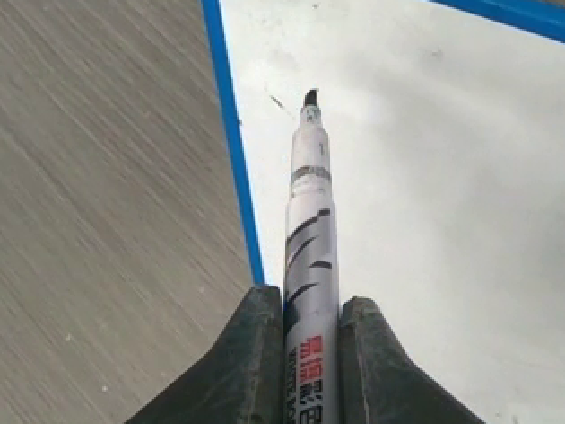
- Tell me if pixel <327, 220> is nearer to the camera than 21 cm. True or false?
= True
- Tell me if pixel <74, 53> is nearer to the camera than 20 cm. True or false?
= False
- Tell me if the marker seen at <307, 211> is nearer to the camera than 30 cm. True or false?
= True
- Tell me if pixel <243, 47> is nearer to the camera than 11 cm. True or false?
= False
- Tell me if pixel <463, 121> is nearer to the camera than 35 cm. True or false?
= True
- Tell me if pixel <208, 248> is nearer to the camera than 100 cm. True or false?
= True
